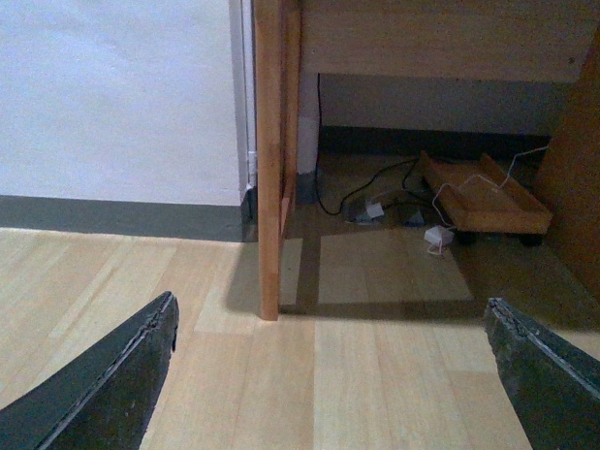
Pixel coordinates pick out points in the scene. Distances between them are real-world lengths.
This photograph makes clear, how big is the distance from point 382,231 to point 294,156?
332 mm

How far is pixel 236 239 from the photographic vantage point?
1.080 metres

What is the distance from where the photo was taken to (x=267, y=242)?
0.698m

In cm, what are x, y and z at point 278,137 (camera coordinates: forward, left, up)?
(60.3, 3.3, 13.6)

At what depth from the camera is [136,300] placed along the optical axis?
2.735 ft

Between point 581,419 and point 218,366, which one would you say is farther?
point 218,366

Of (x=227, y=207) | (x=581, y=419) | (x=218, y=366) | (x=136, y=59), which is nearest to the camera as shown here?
(x=581, y=419)

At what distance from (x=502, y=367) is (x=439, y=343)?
723 mm

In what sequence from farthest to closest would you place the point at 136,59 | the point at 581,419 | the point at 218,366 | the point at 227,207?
the point at 227,207
the point at 136,59
the point at 218,366
the point at 581,419

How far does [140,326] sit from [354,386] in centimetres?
65.0

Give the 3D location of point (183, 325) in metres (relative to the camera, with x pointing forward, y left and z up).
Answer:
(0.779, 0.236, -0.203)

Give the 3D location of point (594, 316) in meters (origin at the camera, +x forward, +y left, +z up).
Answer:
(0.832, -0.637, -0.198)

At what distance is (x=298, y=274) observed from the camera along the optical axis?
36.23 inches

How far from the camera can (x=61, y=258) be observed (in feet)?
3.159

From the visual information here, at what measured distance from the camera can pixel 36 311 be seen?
79.4 cm

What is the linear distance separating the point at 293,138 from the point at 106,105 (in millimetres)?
472

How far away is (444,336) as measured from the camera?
2.529 ft

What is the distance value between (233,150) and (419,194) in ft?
2.118

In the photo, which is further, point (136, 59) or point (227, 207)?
point (227, 207)

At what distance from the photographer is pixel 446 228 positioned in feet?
3.531

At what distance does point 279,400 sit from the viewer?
0.641m

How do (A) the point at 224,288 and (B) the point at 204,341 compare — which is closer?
(B) the point at 204,341

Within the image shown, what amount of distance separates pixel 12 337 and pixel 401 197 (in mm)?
1072
